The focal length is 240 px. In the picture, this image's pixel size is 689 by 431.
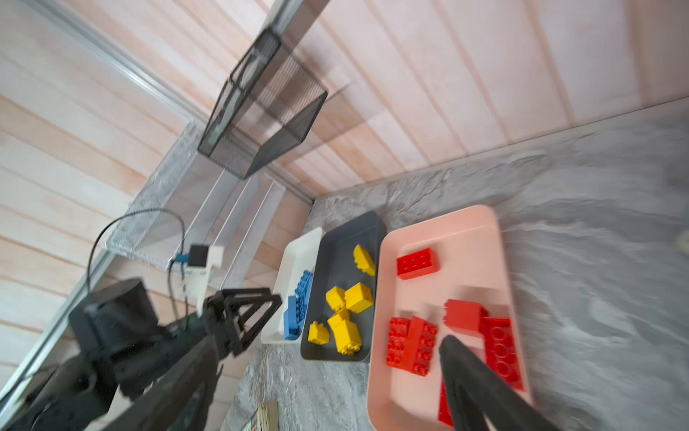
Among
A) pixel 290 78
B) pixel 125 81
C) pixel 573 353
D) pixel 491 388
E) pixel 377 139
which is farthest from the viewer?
pixel 125 81

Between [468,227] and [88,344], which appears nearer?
[88,344]

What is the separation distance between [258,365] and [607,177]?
2.459 ft

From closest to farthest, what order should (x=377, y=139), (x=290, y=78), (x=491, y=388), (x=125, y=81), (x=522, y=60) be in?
(x=491, y=388) → (x=522, y=60) → (x=290, y=78) → (x=377, y=139) → (x=125, y=81)

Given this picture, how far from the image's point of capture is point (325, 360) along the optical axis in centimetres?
46.4

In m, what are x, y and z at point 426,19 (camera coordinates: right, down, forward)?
(0.109, -0.246, 0.327)

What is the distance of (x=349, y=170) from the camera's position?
2.248ft

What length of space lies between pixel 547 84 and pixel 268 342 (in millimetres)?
715

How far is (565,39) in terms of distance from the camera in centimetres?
29.9

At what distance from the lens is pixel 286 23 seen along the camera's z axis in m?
0.344

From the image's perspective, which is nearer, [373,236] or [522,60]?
[522,60]

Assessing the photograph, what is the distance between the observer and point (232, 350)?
299mm

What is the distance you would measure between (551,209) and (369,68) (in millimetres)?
330

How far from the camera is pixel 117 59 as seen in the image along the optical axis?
56.7cm

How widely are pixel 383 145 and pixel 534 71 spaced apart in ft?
0.911

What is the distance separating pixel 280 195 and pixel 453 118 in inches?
19.37

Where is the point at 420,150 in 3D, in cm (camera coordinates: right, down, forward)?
(15.9, -13.1, 52.6)

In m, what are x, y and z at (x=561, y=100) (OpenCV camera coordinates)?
(0.298, -0.149, 0.353)

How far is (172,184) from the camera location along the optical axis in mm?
570

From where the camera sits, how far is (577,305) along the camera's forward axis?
26.9cm

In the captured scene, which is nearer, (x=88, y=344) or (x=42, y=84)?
(x=88, y=344)

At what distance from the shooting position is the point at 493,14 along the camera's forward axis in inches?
11.87

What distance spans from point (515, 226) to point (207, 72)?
0.676m
